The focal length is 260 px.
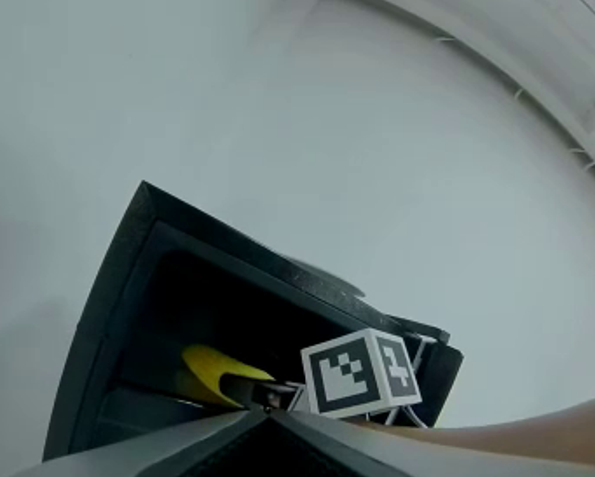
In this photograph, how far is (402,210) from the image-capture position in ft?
3.532

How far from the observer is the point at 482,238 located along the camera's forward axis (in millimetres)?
1135

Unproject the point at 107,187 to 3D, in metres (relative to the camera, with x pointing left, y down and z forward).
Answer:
(0.492, -0.148, 0.589)

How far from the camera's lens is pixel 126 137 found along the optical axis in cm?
59.6

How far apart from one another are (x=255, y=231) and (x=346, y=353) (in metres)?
0.780

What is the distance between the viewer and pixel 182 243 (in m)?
0.173

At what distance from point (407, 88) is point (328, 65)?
39.6 cm

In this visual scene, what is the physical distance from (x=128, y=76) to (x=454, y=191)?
1.283 m

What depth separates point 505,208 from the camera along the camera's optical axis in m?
1.195

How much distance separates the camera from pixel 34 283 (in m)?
0.407

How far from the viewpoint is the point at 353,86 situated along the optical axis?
1.152 meters

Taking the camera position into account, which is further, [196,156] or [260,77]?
[260,77]

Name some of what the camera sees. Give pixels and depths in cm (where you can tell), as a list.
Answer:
- corn [210,374]
- fridge [116,339]: 14.3 cm

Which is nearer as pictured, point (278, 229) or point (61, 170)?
point (61, 170)

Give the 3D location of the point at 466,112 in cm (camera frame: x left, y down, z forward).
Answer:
(-89.7, -67.8, 125.6)

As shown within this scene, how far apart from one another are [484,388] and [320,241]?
3.510 feet

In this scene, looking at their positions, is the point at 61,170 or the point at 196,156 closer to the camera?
the point at 61,170

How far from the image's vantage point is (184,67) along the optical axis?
2.328 feet
